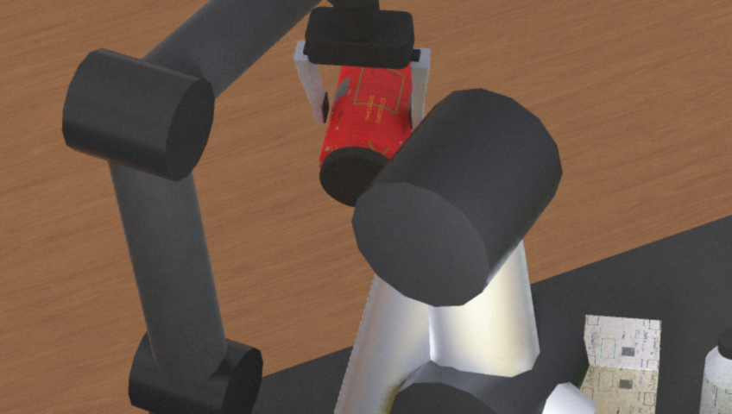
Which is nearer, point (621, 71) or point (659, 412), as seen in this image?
point (659, 412)

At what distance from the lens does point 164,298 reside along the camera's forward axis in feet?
7.889

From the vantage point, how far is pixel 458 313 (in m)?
2.000

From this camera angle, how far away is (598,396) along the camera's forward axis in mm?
2490

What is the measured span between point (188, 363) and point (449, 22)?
1759mm

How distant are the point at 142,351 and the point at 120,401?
1044mm

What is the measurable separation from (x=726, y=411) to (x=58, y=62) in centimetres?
171.8

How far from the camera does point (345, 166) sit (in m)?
2.744

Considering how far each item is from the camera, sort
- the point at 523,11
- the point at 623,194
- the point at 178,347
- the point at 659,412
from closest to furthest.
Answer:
the point at 178,347, the point at 659,412, the point at 623,194, the point at 523,11

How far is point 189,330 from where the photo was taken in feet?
8.012

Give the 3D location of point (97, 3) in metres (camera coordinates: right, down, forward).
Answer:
(-0.407, -0.309, 4.202)

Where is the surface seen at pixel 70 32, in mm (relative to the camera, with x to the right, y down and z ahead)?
(-442, -261, 4146)

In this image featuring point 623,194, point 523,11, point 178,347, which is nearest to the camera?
point 178,347

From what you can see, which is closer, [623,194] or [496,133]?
[496,133]

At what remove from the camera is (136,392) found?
2532 millimetres

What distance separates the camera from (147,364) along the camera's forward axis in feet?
8.273

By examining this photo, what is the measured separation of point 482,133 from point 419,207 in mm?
76

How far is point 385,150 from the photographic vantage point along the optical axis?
8.999 ft

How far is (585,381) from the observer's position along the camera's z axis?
248.0 centimetres

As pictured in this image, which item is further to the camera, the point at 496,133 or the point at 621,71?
the point at 621,71

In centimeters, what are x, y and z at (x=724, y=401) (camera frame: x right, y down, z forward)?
(33.8, 18.4, 261.6)

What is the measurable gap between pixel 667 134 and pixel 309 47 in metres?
1.355

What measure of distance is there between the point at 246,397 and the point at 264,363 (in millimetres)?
1060
